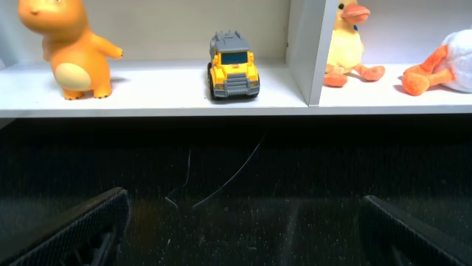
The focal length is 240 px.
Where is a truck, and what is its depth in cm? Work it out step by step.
Pixel: (234, 65)
Endpoints: (231, 31), (234, 96)
Size in the image = √((234 - 231)² + (96 - 31)²) = 65 px
Real size ≈ 8.5 cm
Distance from the camera = focal length × real size / size in the image = 240 × 8.5 / 65 = 31.4 cm
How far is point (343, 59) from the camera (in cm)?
33.2
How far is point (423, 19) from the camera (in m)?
0.391
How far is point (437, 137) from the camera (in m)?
0.390
